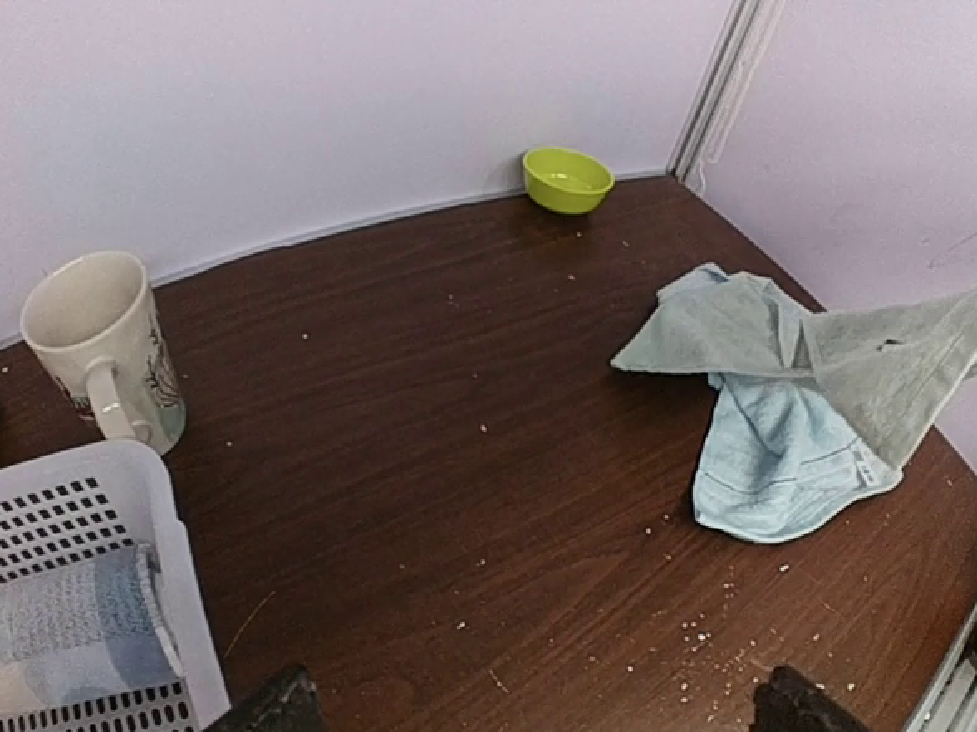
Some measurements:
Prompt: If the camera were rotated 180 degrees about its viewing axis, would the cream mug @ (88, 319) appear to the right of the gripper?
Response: yes

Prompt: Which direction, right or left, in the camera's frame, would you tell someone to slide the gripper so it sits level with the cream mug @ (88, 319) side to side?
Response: left

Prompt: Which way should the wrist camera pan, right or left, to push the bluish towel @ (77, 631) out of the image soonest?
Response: right

